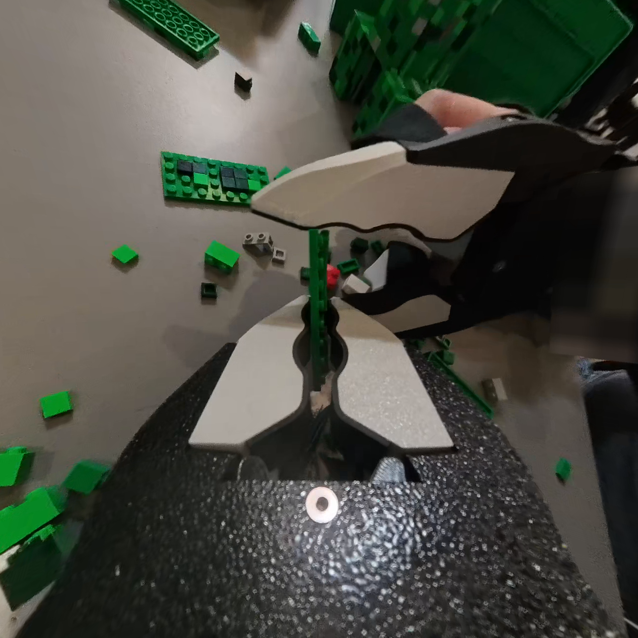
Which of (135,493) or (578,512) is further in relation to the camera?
(578,512)

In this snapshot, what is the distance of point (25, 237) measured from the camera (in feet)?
0.398

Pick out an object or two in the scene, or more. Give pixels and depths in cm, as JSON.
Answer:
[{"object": "thin green plate", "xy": [318, 276], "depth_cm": 10.0}, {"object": "long green plate", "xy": [169, 24], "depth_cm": 19.2}, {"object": "large green build", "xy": [449, 52], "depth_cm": 20.9}, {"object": "grey table", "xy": [86, 138], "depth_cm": 14.7}]

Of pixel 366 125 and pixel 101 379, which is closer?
pixel 101 379

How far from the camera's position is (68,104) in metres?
0.149

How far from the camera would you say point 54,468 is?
10.1 centimetres

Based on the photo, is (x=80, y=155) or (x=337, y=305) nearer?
(x=337, y=305)

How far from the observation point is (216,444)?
0.208ft

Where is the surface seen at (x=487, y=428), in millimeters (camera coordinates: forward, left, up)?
(68, -43, -28)

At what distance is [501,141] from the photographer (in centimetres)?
8.4

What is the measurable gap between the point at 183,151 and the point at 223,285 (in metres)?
0.094

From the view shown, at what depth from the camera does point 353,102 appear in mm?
258

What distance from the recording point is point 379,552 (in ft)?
0.144

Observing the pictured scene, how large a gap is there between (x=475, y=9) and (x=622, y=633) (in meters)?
0.435

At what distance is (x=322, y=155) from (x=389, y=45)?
0.086m

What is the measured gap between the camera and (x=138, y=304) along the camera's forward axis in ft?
0.428

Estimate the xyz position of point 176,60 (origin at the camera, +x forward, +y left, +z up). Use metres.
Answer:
(0.191, 0.101, 0.184)

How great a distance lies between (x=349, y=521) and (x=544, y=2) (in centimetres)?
44.1
